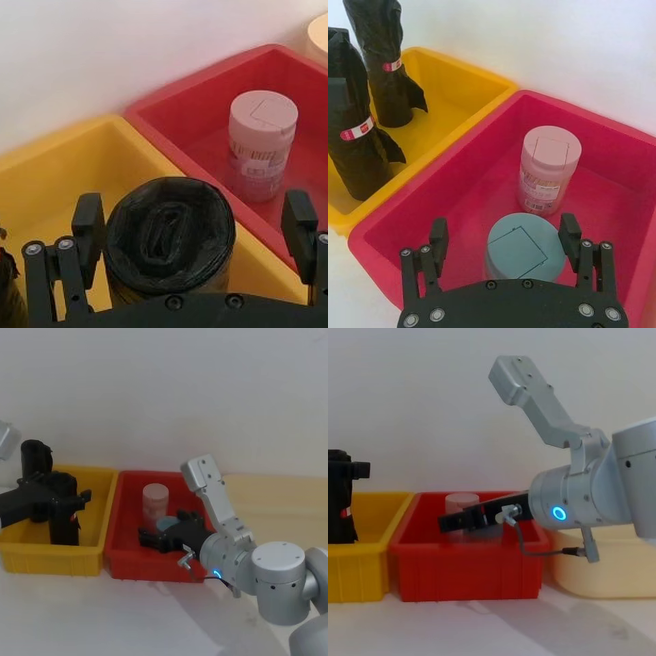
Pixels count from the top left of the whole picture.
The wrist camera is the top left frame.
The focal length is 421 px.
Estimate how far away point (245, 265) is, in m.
0.243
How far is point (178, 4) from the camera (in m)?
0.342
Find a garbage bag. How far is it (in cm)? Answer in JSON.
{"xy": [166, 239], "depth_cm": 13.4}
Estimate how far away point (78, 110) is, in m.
0.328
